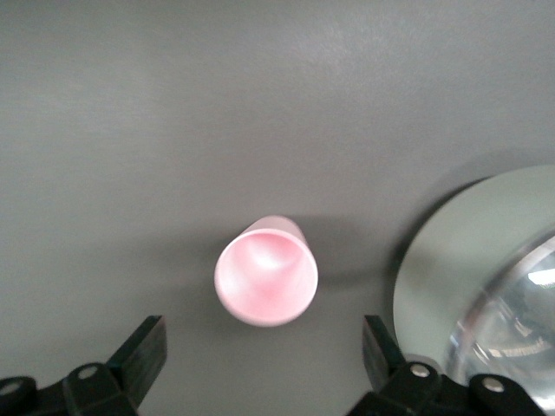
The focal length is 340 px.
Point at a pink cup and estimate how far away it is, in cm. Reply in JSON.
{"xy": [266, 270], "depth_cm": 31.0}
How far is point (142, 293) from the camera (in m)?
0.345
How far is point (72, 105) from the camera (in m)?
0.308
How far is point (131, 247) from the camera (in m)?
0.336
